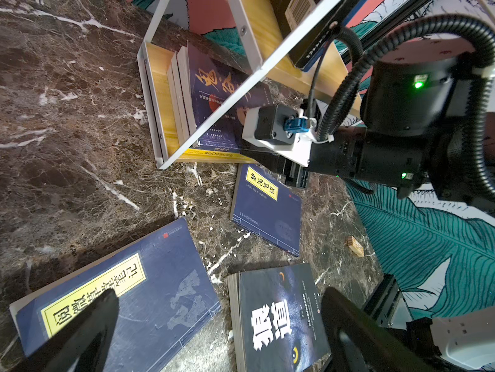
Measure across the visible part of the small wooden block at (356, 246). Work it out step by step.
Real size ≈ 7.4 cm
Endpoints: (347, 237), (364, 255)
Size in pixels = √((364 - 347)² + (255 - 237)²) = 25 px
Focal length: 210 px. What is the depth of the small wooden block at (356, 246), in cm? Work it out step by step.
Depth = focal length × real size / size in pixels = 210 × 7.4 / 25 = 62.2 cm
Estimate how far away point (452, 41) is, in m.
0.163
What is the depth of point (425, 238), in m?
0.654
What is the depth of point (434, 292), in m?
0.649
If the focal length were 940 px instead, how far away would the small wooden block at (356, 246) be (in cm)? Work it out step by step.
Depth = focal length × real size / size in pixels = 940 × 7.4 / 25 = 278.2 cm
